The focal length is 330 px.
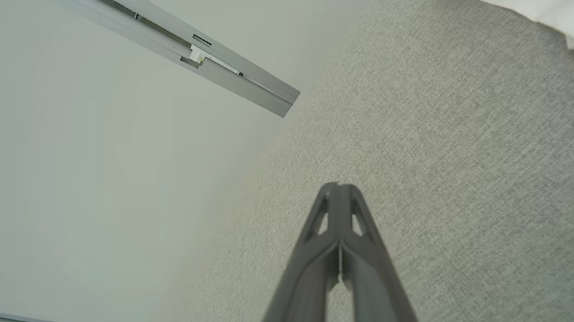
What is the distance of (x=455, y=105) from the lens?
0.615ft

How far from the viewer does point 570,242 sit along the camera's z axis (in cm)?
11.2

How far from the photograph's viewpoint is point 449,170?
176mm

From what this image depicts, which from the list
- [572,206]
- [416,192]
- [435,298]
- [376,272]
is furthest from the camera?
[416,192]

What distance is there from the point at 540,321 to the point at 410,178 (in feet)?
0.337

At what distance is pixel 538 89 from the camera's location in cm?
14.6

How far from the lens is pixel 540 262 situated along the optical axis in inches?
4.67

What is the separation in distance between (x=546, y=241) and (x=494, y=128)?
0.212 feet

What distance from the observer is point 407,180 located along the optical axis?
0.659ft

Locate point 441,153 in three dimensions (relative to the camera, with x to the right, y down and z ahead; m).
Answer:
(0.091, -0.005, 0.185)

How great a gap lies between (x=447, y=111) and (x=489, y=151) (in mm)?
42

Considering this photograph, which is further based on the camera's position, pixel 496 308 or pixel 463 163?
pixel 463 163

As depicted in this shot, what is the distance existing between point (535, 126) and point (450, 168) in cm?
4.7

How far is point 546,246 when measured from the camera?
119 millimetres

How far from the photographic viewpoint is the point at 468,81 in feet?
0.609

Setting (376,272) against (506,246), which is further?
(506,246)

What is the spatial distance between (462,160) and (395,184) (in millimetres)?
49

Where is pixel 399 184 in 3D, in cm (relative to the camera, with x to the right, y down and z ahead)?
(7.3, 1.5, 20.6)

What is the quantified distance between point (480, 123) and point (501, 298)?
0.090m

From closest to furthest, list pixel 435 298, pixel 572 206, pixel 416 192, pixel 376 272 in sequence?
pixel 376 272, pixel 572 206, pixel 435 298, pixel 416 192

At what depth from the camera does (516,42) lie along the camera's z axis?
168 mm

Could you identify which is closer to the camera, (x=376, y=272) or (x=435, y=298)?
(x=376, y=272)

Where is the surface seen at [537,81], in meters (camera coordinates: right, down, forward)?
(0.124, -0.040, 0.149)
